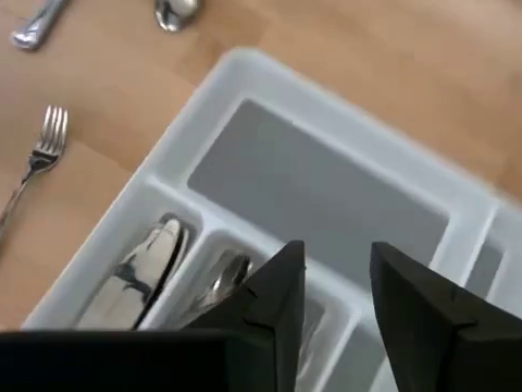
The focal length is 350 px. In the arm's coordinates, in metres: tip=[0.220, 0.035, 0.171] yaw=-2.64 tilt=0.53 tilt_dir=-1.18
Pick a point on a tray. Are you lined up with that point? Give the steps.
Tray: at (322, 207)
Where the gripper would land: (308, 255)
Gap right in the picture ≈ 0.012 m
Gap up in the picture ≈ 0.039 m
Picture right, in the arm's axes = (cos(yaw), sin(yaw)) = (cos(-2.64), sin(-2.64)) = (-0.877, -0.481)
Picture up, in the arm's axes = (-sin(yaw), cos(yaw)) = (0.481, -0.877)
Move = gap right · picture right + gap up · picture up = 0.012 · (-0.877, -0.481) + 0.039 · (0.481, -0.877) = (0.008, -0.040) m
Goal = tip + move = (0.220, 0.035) + (0.008, -0.040) = (0.228, -0.005) m
Distance to move = √(0.008² + (-0.040)²) = 0.041 m
Lined up (within 0.02 m)? 0.041 ≥ 0.02, so no
